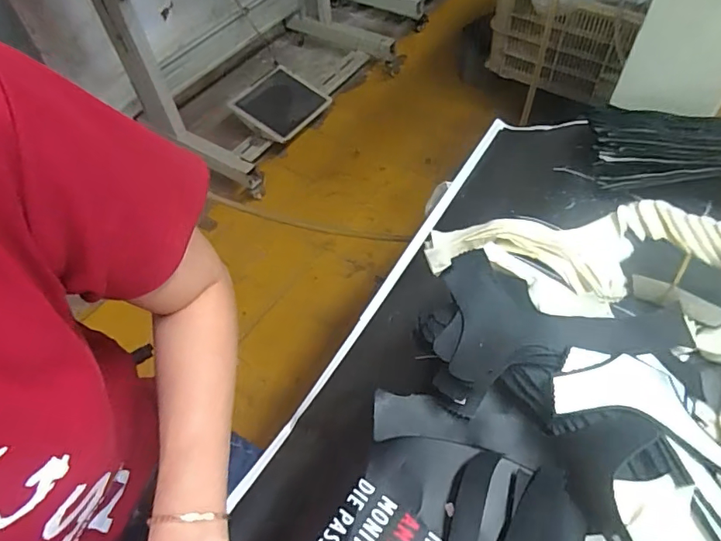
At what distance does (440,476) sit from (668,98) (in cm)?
42.6

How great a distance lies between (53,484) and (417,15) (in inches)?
75.53

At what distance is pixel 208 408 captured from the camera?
353 millimetres

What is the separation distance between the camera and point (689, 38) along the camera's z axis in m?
0.449

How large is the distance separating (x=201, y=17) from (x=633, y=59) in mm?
1463

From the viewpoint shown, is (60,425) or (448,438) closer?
(60,425)

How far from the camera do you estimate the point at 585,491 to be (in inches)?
12.57

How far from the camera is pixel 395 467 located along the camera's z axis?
348mm

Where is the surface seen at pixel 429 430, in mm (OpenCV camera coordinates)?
(51, 117, 360)

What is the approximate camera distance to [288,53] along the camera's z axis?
1.852 metres

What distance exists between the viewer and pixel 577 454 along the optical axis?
33.4cm

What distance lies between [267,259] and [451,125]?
2.437 ft

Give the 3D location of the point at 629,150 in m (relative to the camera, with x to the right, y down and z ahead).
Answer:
(0.259, -0.115, 0.473)

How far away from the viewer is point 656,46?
0.467m

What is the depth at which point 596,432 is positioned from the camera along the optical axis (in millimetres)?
335

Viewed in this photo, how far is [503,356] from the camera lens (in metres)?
0.349

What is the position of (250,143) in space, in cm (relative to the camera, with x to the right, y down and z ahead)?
(-33.2, -38.4, 148.9)

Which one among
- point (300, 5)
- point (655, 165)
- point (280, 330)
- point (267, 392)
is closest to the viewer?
point (655, 165)

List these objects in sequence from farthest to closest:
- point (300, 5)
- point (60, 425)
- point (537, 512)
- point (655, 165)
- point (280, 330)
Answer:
point (300, 5), point (280, 330), point (655, 165), point (537, 512), point (60, 425)

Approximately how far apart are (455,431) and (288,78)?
4.750 feet

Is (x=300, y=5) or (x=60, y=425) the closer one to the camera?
(x=60, y=425)

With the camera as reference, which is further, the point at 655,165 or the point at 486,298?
the point at 655,165

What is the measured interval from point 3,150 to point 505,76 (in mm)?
1511
